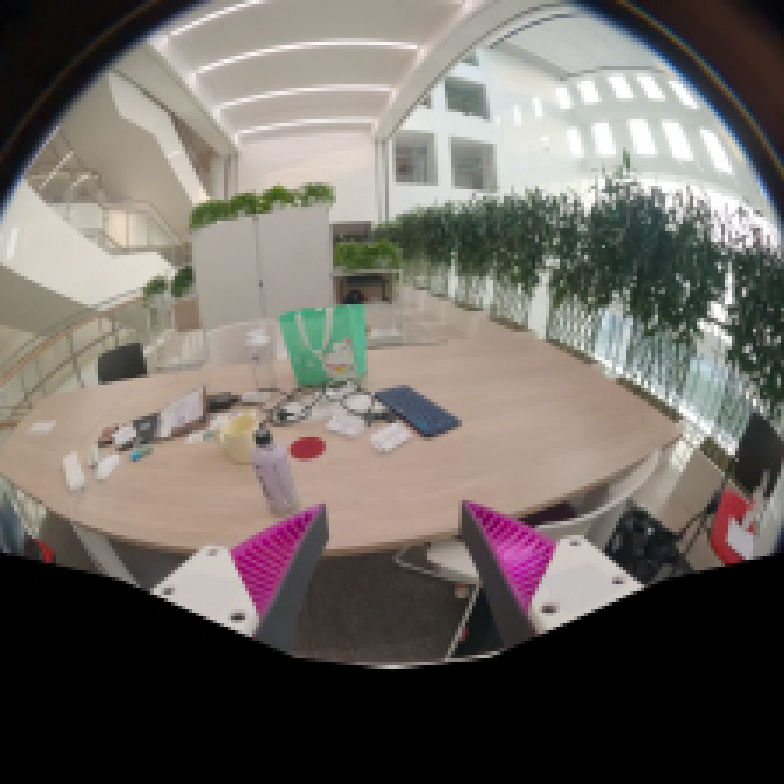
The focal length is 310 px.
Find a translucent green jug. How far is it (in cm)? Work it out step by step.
Pixel: (323, 344)
Endpoints: (289, 350), (366, 343)
Size in the image = sqrt((366 - 289)^2 + (350 - 343)^2) = 77 px
Real size ≈ 26.3 cm
Distance from the camera = focal length * real size / size in the image = 310 * 26.3 / 77 = 105.9 cm
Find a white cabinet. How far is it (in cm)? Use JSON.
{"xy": [260, 264], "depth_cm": 268.6}
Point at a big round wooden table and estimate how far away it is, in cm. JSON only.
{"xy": [491, 393], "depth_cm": 97.6}
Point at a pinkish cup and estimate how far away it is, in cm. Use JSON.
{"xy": [274, 481], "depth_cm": 47.7}
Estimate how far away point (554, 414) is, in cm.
83.8
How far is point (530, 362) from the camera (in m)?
1.247
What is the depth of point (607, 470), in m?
0.582
